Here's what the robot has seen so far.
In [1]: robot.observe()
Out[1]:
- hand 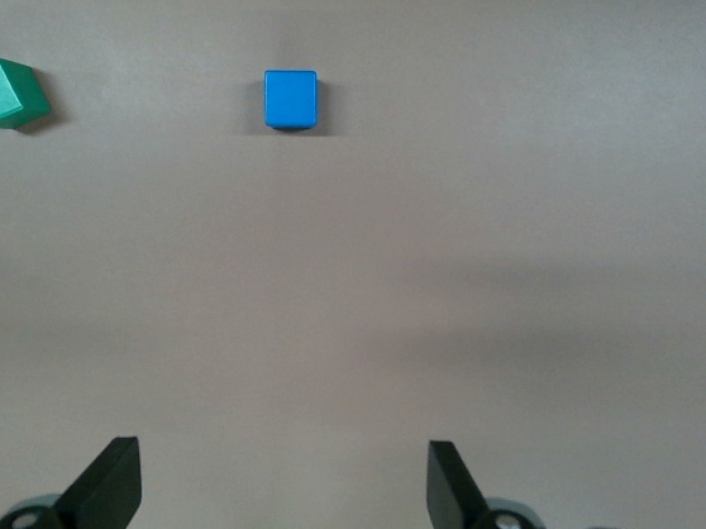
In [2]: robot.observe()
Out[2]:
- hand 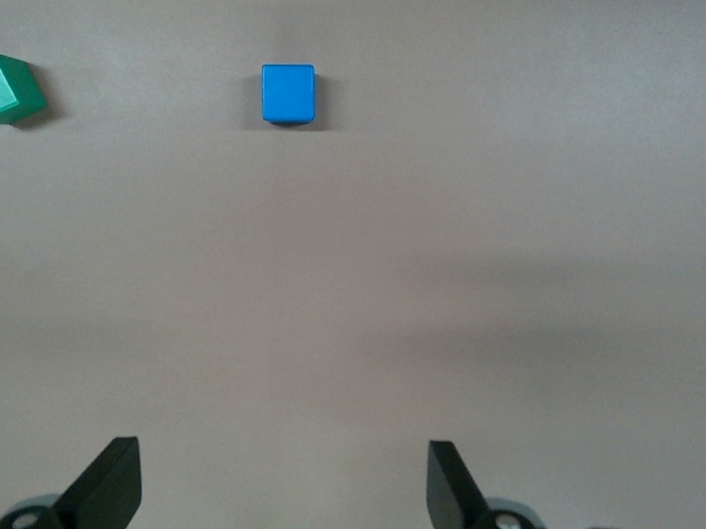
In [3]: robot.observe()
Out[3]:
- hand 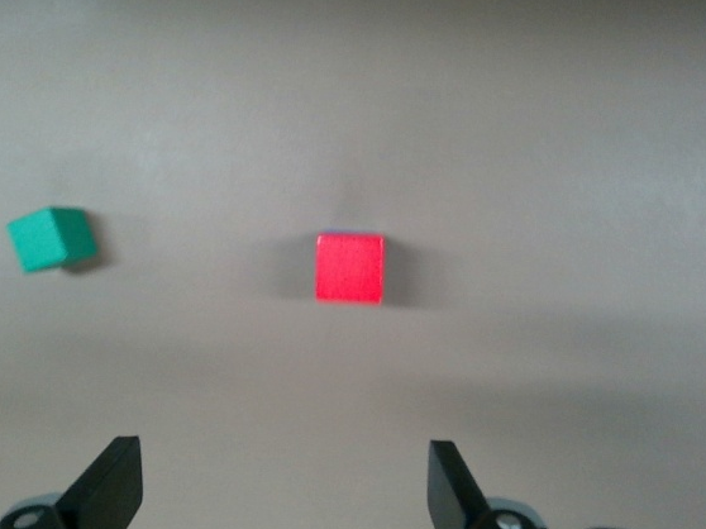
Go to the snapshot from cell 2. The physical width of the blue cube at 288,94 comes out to 2.0 inches.
